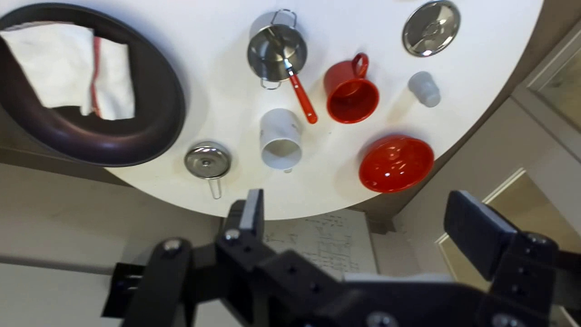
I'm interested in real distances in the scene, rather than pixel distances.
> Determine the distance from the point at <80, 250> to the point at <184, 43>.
1.20 m
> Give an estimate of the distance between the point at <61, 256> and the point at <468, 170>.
1.87 m
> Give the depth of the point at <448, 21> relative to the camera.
0.57 m
